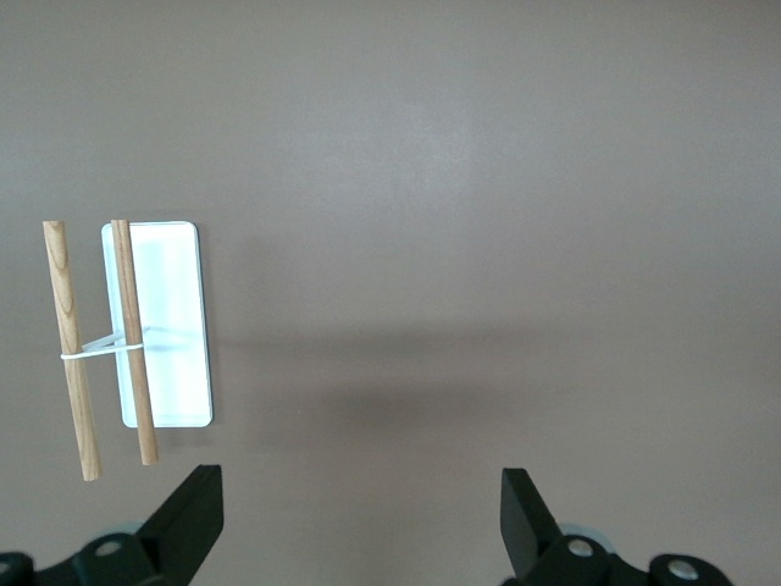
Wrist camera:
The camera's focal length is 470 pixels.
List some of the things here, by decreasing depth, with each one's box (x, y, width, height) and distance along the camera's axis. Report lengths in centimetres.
1. white rectangular board: [101, 221, 111, 206], 52.7 cm
2. wooden stick: [111, 220, 48, 245], 42.3 cm
3. wooden stick: [43, 221, 58, 260], 39.4 cm

